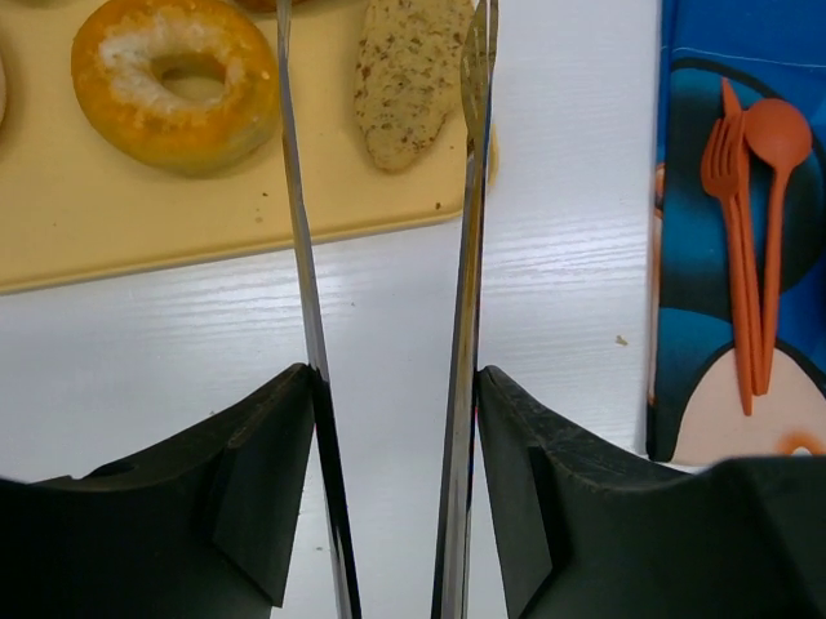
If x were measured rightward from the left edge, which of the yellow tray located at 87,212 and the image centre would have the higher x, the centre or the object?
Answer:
the centre
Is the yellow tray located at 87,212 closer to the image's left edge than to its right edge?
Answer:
yes
